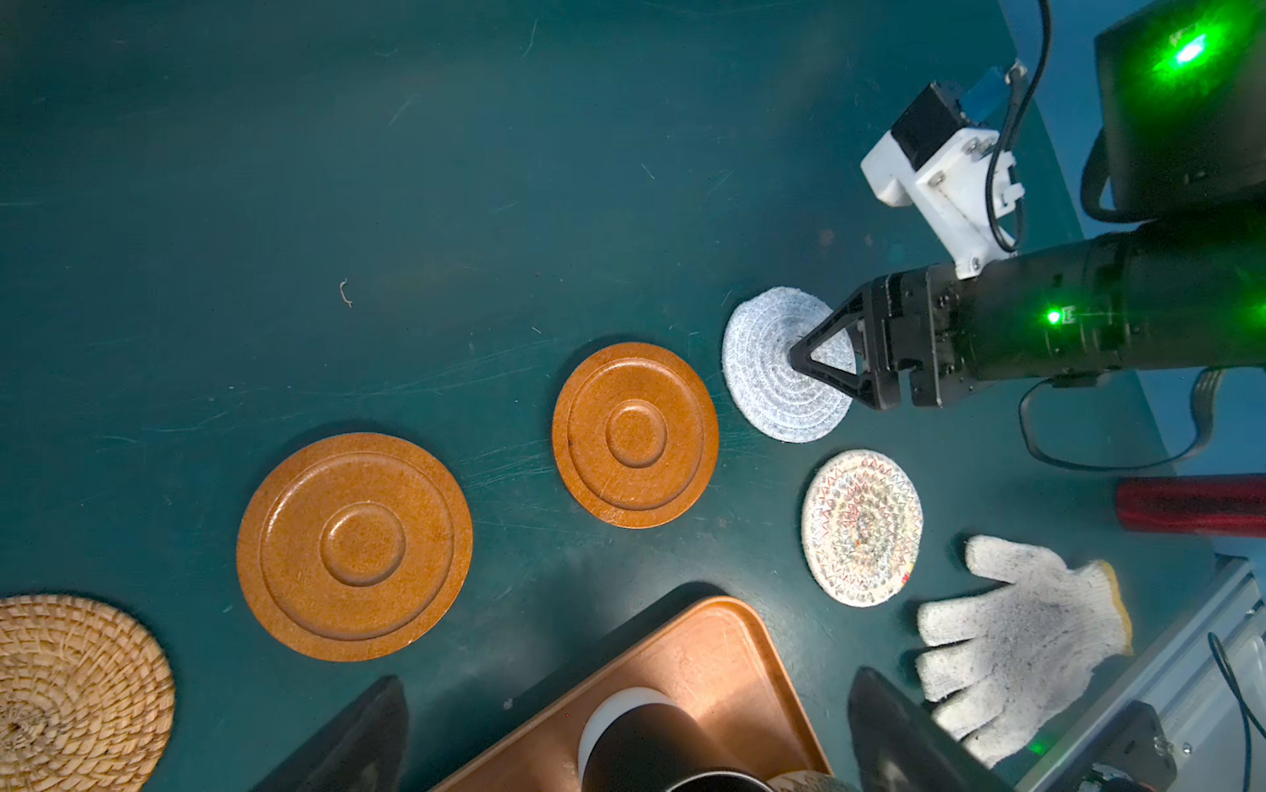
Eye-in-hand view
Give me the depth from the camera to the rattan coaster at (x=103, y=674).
20.1 cm
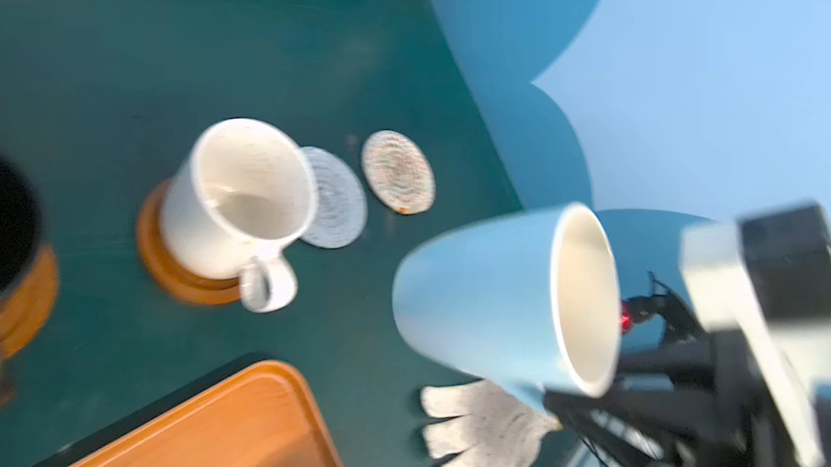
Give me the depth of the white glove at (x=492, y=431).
51.6 cm
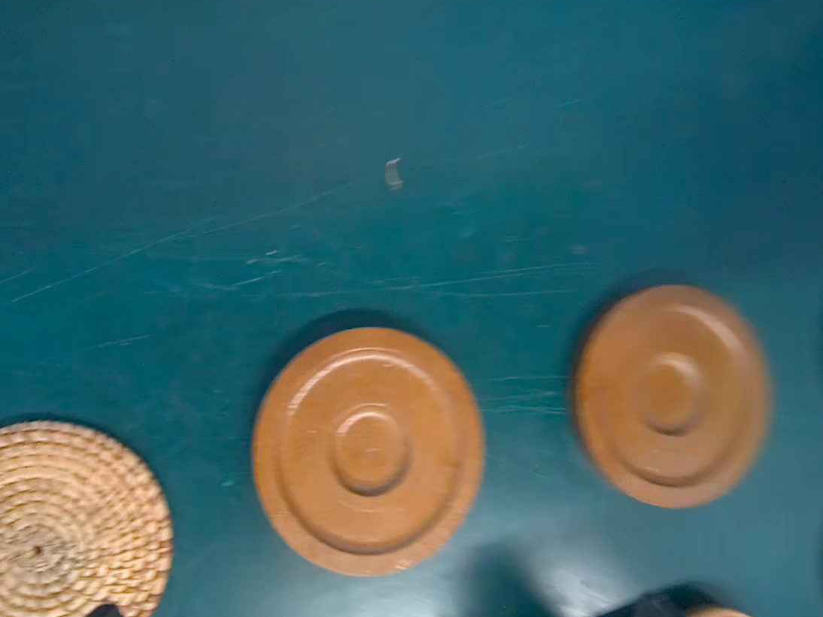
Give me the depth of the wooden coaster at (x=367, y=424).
24.5 cm
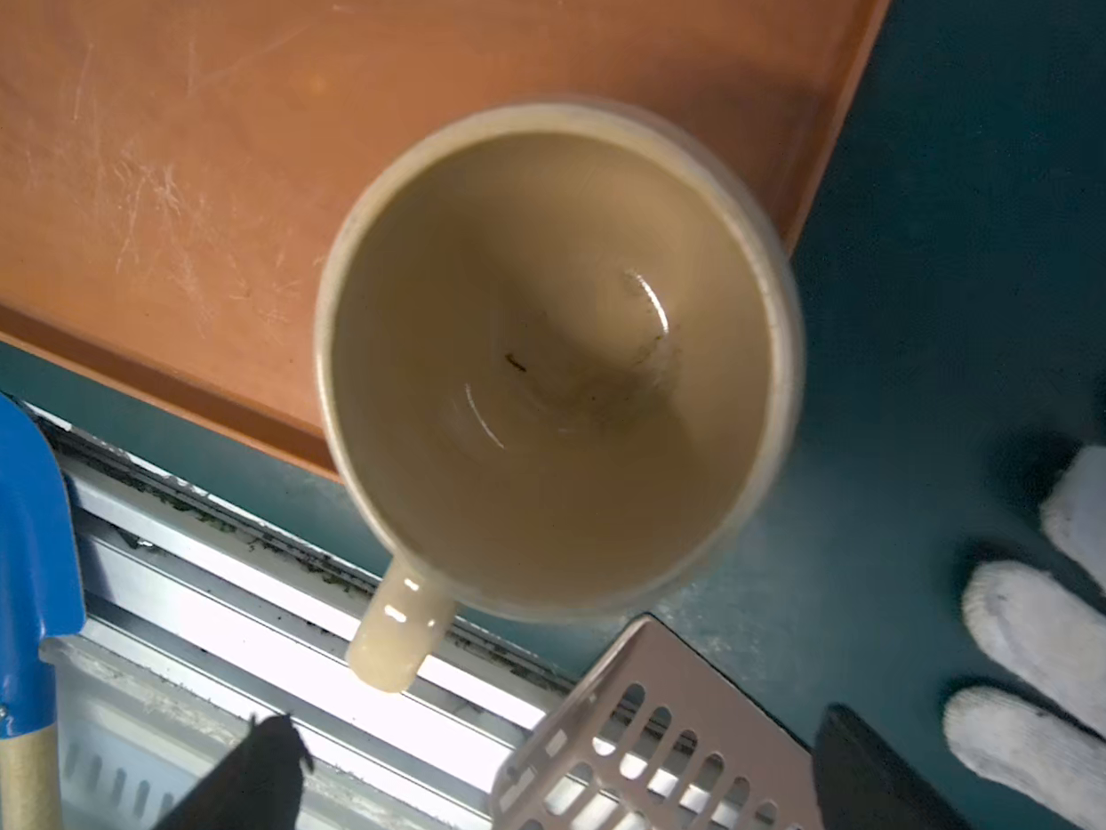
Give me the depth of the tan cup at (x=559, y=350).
18.4 cm
